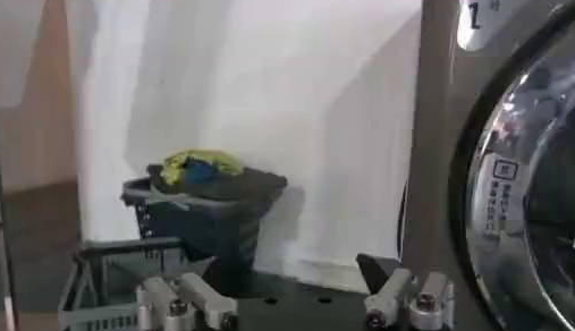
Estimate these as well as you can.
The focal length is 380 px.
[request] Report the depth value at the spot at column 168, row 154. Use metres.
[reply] 1.54 metres.
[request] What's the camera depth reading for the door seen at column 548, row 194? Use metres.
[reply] 0.51 metres.
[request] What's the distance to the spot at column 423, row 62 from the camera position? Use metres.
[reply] 0.53 metres.
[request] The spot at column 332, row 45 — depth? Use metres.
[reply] 1.26 metres.
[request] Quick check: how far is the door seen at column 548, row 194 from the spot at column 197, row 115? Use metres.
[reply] 1.21 metres.
